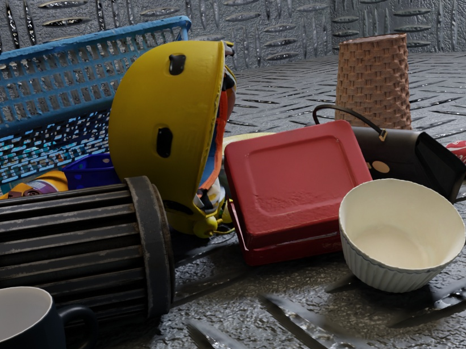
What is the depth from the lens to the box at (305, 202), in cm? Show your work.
Edges: (229, 205), (371, 176)
Physical span across the line of sight ~ 16.8 cm
Apparent span = sqrt((371 - 229)**2 + (205 - 176)**2) = 145 px
Focal length ~ 520 px
Depth = focal length * physical span / apparent span = 520 * 16.8 / 145 = 60.2 cm
